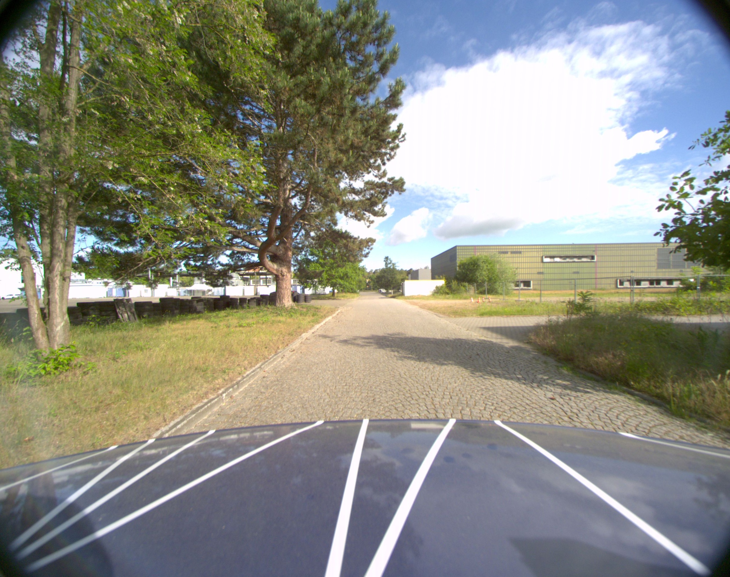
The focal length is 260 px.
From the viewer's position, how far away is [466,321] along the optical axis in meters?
12.6

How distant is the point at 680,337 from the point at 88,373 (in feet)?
40.4

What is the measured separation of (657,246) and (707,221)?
556 millimetres

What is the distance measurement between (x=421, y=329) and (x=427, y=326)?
34.7 inches

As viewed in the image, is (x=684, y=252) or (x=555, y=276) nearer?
(x=684, y=252)

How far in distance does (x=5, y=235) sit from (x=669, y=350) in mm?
12476

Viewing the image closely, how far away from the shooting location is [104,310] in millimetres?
10353

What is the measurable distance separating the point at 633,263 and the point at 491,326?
66460mm

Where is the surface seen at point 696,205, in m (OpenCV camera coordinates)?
(4.62, -1.20, 3.59)

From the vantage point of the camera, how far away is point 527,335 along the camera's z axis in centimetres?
879

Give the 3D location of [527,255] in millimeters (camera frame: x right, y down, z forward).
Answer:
(33812, -7614, 53786)

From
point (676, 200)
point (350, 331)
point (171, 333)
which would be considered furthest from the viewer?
point (350, 331)

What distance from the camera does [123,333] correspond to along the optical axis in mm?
7986

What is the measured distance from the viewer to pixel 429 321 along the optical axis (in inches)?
508

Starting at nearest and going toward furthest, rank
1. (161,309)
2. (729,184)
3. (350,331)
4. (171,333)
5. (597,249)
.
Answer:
(729,184) < (171,333) < (350,331) < (161,309) < (597,249)

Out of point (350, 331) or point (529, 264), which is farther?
point (529, 264)

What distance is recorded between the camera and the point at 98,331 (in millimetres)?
8546

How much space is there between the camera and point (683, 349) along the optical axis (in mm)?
5597

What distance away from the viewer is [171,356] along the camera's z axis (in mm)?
5418

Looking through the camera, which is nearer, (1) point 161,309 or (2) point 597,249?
(1) point 161,309

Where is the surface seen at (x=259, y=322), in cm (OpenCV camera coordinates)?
(-437, 126, 1045)

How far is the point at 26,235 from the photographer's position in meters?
4.29

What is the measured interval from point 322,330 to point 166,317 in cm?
752
